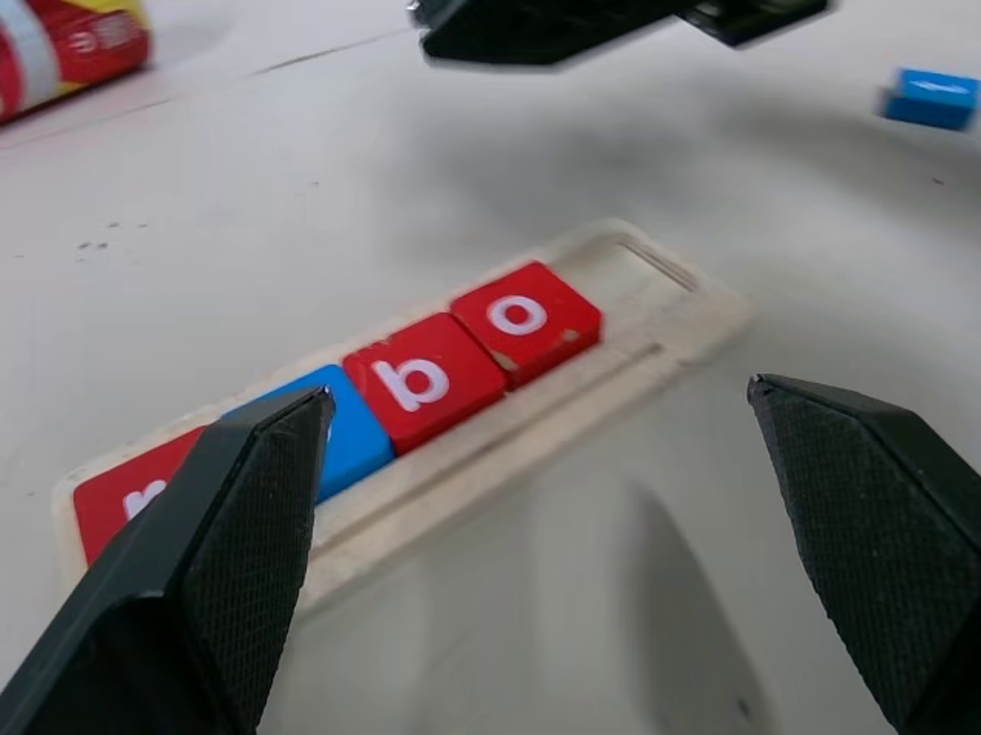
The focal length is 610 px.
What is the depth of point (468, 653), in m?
0.111
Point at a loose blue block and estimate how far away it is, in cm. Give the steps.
Location: (931, 95)
Edge pixels: (926, 126), (935, 72)
Size in pixels = sqrt((935 - 926)**2 + (126 - 72)**2) = 55 px
Physical size ~ 2.2 cm
Depth = focal length * physical size / size in pixels = 610 * 2.2 / 55 = 24.4 cm
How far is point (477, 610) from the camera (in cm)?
11.6
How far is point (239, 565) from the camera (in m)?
0.068
